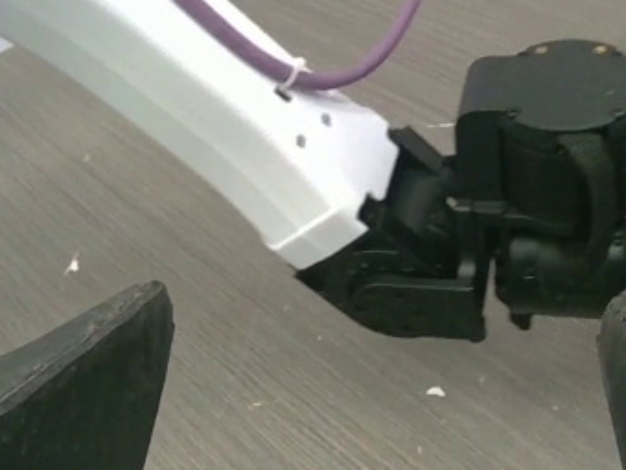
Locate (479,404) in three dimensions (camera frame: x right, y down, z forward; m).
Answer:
(0.095, 0.096, 0.445)

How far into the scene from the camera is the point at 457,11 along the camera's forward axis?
0.728 meters

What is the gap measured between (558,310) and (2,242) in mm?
440

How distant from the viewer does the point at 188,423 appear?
0.475 metres

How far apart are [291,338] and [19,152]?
1.068ft

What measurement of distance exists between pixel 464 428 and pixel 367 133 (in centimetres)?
19.1

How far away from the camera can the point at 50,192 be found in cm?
64.6

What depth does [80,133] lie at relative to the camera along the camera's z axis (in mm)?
692

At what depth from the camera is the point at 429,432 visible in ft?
1.442

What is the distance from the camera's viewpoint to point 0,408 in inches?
3.65

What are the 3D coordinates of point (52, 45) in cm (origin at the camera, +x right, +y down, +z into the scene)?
(-9.4, -7.0, 30.0)

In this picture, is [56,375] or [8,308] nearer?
[56,375]

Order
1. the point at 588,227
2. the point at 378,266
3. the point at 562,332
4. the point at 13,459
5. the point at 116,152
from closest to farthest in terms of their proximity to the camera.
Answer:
1. the point at 13,459
2. the point at 588,227
3. the point at 378,266
4. the point at 562,332
5. the point at 116,152

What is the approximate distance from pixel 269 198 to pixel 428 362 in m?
0.191

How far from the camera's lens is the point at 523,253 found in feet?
1.050

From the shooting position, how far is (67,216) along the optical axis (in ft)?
2.044

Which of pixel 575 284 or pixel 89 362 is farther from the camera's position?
pixel 575 284

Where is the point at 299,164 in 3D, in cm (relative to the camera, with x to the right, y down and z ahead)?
(-0.4, -2.7, 31.2)

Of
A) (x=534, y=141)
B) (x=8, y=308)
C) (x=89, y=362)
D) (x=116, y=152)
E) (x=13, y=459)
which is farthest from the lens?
(x=116, y=152)

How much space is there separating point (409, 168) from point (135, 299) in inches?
8.66

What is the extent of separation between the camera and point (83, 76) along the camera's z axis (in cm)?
30.8

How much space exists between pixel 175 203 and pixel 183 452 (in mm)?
209

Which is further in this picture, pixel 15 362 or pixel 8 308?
pixel 8 308
